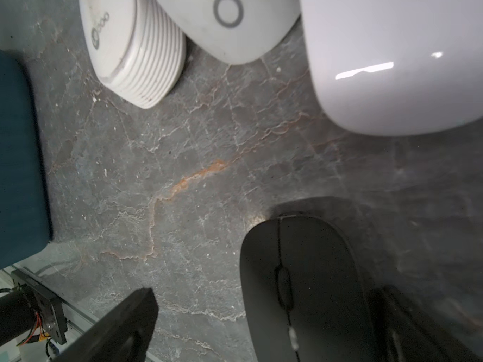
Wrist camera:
Gripper's leading side when heading for the ribbed white mouse at (129, 40), camera view: right or left?

Left.

If y coordinates were measured upward from the bottom edge of the photo, which of the ribbed white mouse at (129, 40) or the black mouse at (298, 256) would have the smaller y?

The black mouse.

Which horizontal direction in the image must a gripper holding the grey mouse at (221, 8) go to deliver it to the glossy white mouse at (419, 49), left or right?

Right.

Would the glossy white mouse at (419, 49) have to shift left in the image to move horizontally toward the black mouse at (298, 256)?

Yes.

If I nudge the grey mouse at (221, 8) closer to the ribbed white mouse at (129, 40), which way does it travel in the photo, right or left?

Left.

